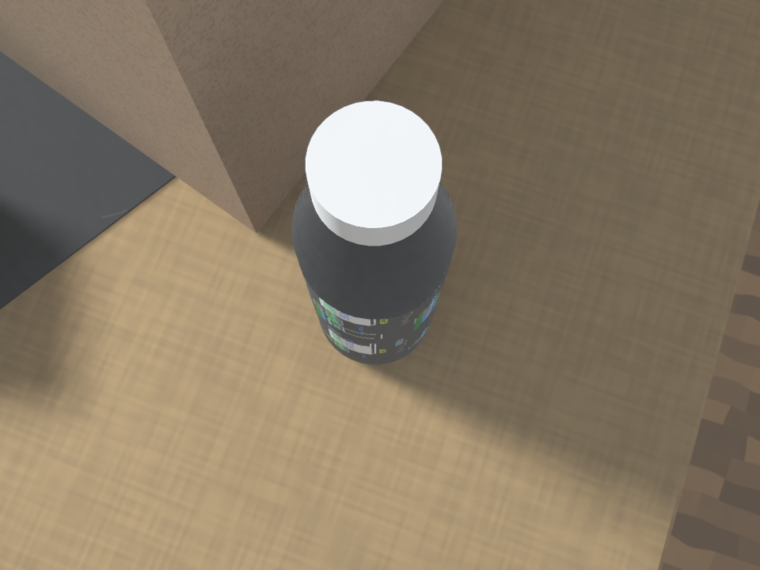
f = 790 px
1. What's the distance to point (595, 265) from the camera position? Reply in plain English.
The scene depth at point (595, 265) is 318 mm.
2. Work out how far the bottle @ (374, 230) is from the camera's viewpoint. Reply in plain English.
By my estimate, the bottle @ (374, 230) is 172 mm from the camera.
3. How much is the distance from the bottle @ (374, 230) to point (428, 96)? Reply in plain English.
The bottle @ (374, 230) and point (428, 96) are 180 mm apart.
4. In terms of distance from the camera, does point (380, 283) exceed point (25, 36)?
no
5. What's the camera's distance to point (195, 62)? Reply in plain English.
Relative to the camera, point (195, 62) sits at a depth of 199 mm.
